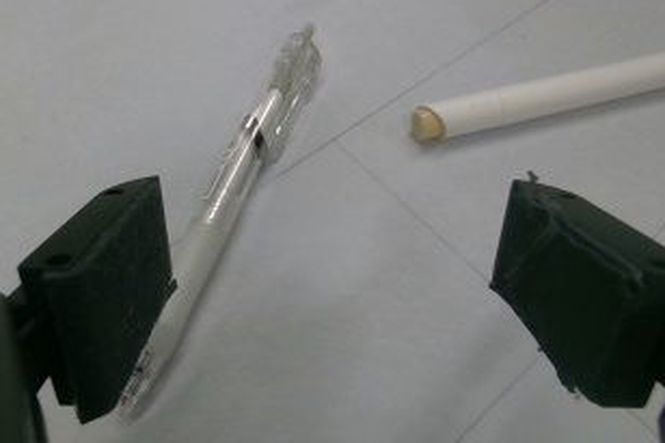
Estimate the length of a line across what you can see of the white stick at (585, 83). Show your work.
True span ≈ 1.2 cm
Endpoints: (583, 71), (590, 105)
Span in pixels = √((590 − 583)² + (105 − 71)²) = 35 px
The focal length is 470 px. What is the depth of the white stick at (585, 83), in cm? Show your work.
Depth = focal length × true span / span in pixels = 470 × 1.2 / 35 = 16.1 cm
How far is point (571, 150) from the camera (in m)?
0.159
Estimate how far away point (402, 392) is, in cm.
12.2
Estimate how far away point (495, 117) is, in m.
0.156
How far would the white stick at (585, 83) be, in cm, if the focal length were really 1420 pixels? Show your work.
Depth = focal length × true span / span in pixels = 1420 × 1.2 / 35 = 48.7 cm
